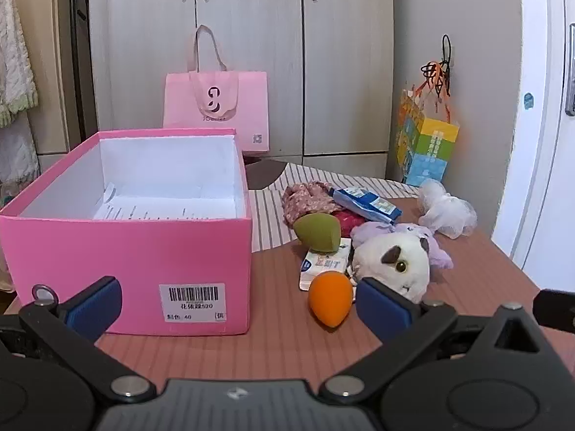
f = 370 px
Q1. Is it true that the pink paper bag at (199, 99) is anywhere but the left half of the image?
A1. no

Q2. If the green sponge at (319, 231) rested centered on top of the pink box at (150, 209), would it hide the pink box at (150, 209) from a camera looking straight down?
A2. no

